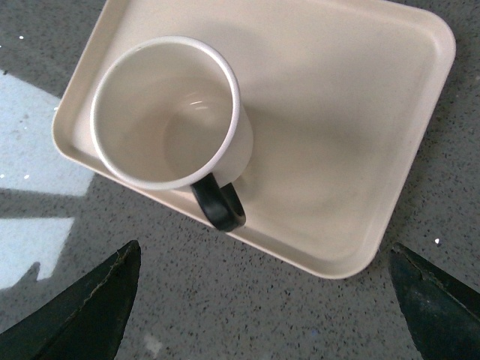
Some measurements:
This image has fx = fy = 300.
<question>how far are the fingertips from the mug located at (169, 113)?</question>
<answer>approx 18.8 cm</answer>
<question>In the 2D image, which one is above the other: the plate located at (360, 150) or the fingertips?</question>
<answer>The plate located at (360, 150) appears above the fingertips in the 2D image.</answer>
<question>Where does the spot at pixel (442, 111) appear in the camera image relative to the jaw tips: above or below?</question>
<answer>The spot at pixel (442, 111) appears above the jaw tips in the camera image.</answer>
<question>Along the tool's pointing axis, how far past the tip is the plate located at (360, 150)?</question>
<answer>14.5 cm from the fingertips.</answer>
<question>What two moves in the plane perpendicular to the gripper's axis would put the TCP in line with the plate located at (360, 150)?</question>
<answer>Shift 8.8 cm to the right and 2.7 cm down.</answer>
